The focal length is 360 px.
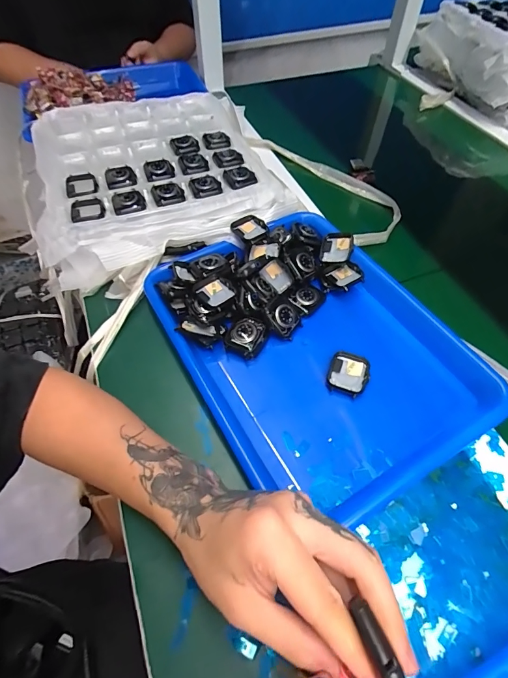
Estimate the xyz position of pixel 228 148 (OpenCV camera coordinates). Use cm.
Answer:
(-3.7, -27.4, 52.5)

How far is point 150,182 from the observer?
0.470 meters

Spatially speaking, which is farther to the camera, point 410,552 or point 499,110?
point 499,110

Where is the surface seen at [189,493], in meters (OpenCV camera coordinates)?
(-0.043, 0.104, 0.244)

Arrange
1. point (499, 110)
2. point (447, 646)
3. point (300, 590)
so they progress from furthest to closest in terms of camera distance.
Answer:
point (499, 110)
point (447, 646)
point (300, 590)

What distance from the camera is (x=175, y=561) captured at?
282mm

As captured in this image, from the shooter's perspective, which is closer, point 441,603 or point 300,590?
point 300,590

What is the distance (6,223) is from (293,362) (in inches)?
60.22

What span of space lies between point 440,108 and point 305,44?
88.0cm

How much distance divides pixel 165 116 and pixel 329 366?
1.631ft

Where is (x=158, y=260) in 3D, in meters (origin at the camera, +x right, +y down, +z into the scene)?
(-0.116, -0.095, 0.443)

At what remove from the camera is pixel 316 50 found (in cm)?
135.6

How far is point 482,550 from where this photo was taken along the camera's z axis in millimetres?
287

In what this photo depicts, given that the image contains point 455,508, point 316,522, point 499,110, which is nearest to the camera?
point 316,522

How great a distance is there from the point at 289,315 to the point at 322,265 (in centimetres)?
9.1

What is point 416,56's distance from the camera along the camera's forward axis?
30.19 inches

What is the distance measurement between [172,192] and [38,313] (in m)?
0.785

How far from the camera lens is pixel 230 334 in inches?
15.24

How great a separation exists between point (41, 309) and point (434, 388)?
1.056m

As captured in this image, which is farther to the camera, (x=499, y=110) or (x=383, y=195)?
(x=499, y=110)

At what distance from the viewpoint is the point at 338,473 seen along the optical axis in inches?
12.62

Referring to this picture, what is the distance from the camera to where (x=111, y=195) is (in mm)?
460

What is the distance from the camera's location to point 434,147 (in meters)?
0.811
